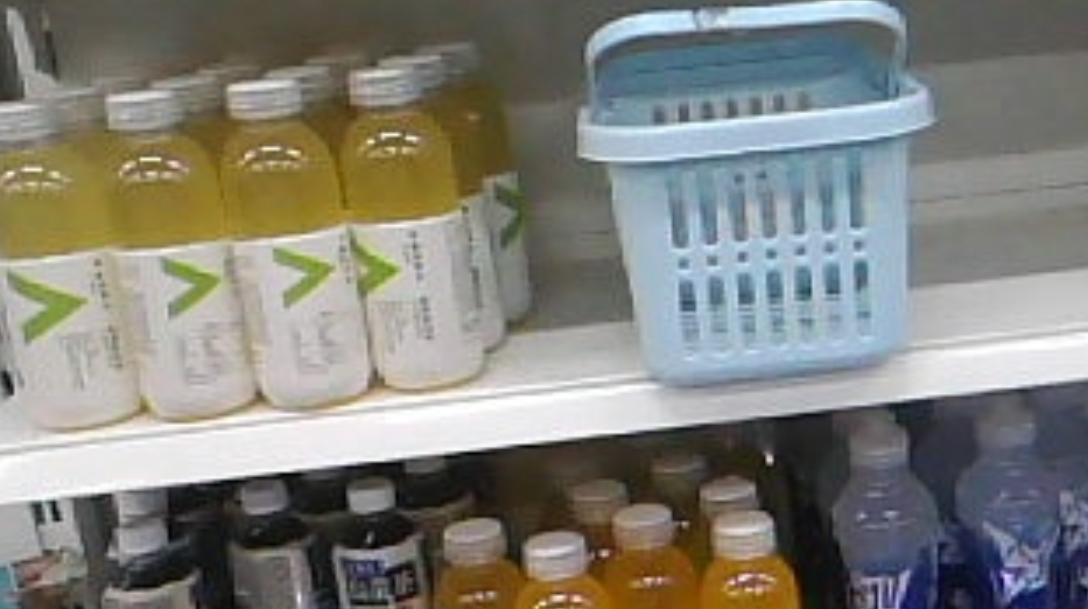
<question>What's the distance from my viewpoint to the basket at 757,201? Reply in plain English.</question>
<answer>Along the camera's viewing axis, the basket at 757,201 is 86.5 centimetres out.</answer>
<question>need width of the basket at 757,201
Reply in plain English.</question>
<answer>The span of the basket at 757,201 from edge to edge is 14.8 centimetres.</answer>
